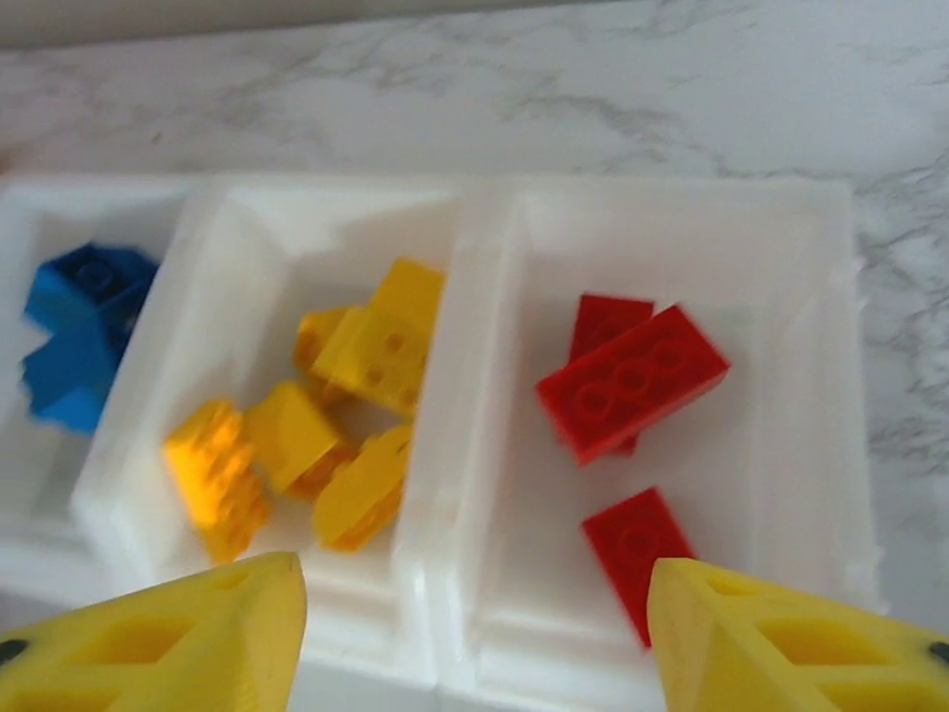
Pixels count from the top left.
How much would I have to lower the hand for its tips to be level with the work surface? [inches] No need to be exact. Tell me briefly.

The fingertips are 6 in off the work surface.

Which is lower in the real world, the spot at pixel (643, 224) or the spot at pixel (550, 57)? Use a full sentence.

Of the spot at pixel (643, 224) and the spot at pixel (550, 57), the spot at pixel (550, 57) is lower.

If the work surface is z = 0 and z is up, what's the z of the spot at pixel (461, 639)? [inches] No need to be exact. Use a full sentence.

Measured up from the work surface, the spot at pixel (461, 639) is at 2 in.

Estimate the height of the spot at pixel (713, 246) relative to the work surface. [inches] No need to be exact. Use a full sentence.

Measured up from the work surface, the spot at pixel (713, 246) is at 2 in.

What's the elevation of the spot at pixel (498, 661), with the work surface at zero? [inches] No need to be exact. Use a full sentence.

Relative to the work surface, the height of the spot at pixel (498, 661) is 2 in.

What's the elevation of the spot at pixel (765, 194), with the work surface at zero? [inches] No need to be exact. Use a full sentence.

Measured up from the work surface, the spot at pixel (765, 194) is at 3 in.

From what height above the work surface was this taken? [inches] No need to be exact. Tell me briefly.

The lens's height over the work surface is 10 in.

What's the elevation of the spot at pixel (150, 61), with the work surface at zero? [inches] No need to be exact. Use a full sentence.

Relative to the work surface, the height of the spot at pixel (150, 61) is 0 in.

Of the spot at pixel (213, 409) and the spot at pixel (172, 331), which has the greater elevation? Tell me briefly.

The one that's higher is the spot at pixel (172, 331).

